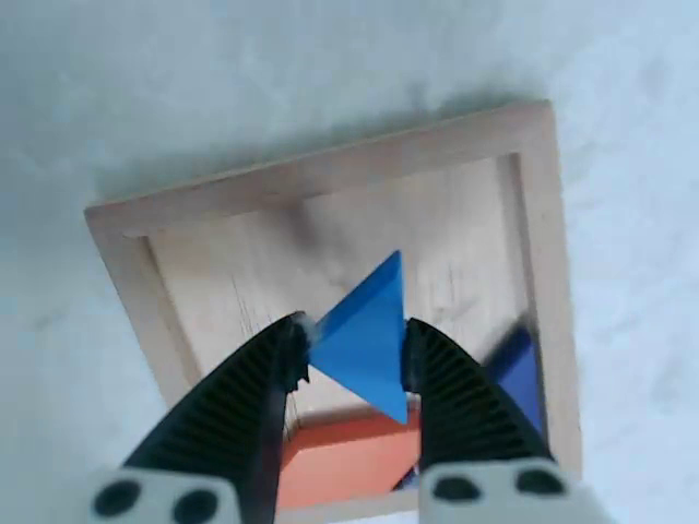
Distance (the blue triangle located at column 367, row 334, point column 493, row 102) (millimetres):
65
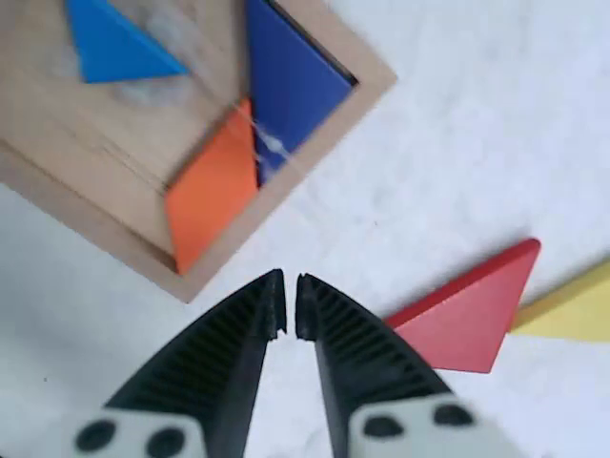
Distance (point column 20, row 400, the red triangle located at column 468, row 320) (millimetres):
220
